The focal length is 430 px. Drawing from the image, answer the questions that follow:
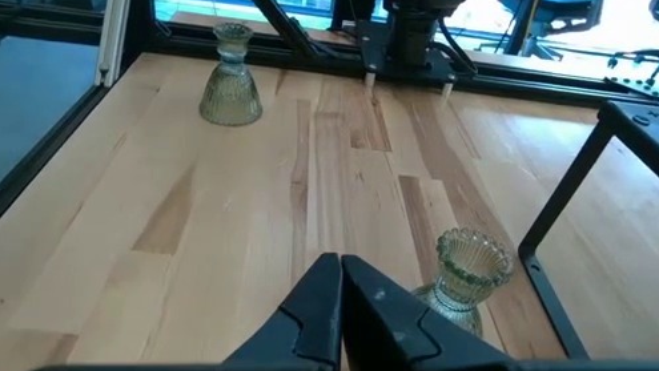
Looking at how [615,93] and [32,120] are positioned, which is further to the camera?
[615,93]

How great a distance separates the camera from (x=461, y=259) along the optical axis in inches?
8.93

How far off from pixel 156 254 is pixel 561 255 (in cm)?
32.2

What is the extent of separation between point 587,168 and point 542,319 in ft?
0.363

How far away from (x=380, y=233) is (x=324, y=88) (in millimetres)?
261

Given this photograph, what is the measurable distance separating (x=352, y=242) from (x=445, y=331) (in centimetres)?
27.4

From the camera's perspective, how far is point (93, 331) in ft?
0.795

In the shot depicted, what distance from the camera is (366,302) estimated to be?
0.251ft

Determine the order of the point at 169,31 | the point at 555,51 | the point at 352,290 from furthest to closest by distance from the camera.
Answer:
1. the point at 555,51
2. the point at 169,31
3. the point at 352,290

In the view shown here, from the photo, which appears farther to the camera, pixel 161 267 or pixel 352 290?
pixel 161 267

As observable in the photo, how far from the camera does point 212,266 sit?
11.69 inches

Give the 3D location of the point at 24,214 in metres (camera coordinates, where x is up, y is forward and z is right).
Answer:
(-0.022, 0.304, -0.226)

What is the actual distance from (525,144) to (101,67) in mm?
494

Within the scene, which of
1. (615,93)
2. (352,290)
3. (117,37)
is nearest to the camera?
(352,290)

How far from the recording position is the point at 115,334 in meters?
0.244

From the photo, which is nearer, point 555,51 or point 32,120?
point 32,120

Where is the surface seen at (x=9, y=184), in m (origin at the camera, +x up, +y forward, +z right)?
(0.001, 0.324, -0.253)

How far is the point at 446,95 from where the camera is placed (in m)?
0.583

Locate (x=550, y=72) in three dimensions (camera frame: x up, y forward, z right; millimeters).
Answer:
(172, 678, 336)

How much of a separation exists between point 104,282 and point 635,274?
0.408 meters

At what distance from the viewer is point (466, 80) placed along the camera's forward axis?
1.968 feet

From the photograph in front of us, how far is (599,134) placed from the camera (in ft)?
0.954

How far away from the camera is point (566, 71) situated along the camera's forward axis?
0.703 m
